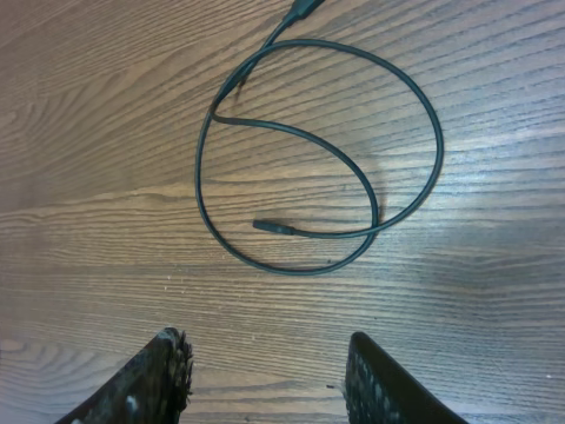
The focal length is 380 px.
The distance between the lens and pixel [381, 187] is 26.2 centimeters.
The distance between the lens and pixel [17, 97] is 45.8 centimeters.
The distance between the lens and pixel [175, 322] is 34.6 centimeters.
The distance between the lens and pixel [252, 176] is 30.8 centimeters.
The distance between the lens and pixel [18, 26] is 45.5 centimeters.
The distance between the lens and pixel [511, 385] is 23.0 centimeters.
